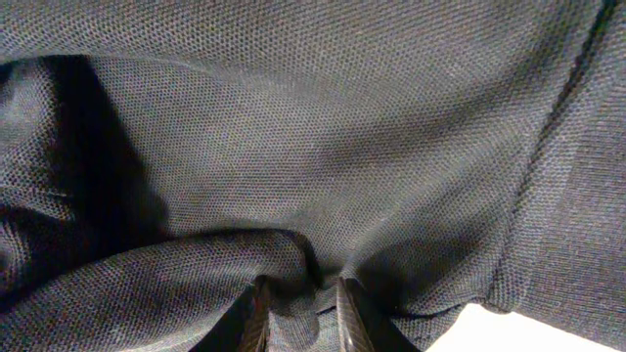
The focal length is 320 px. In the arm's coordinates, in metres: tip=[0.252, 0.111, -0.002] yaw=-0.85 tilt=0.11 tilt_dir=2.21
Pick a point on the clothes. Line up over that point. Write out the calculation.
Clothes: pixel (292, 147)
Where the gripper would land: (313, 263)
Offset right in the picture: about -0.008 m
Offset up in the picture: about 0.040 m
Picture right, in the arm's axes = (cos(yaw), sin(yaw)) = (cos(-0.85), sin(-0.85)) = (0.660, -0.751)
Picture up, in the arm's axes = (-sin(yaw), cos(yaw)) = (0.751, 0.660)
Move = offset right * picture right + offset up * picture up = -0.008 * (0.660, -0.751) + 0.040 * (0.751, 0.660) = (0.025, 0.032) m
Goal = tip + move = (0.252, 0.111) + (0.025, 0.032) = (0.277, 0.143) m
Distance to move = sqrt(0.025^2 + 0.032^2) = 0.041 m
Lined up before moving (within 0.02 m)? 0.041 >= 0.02, so no
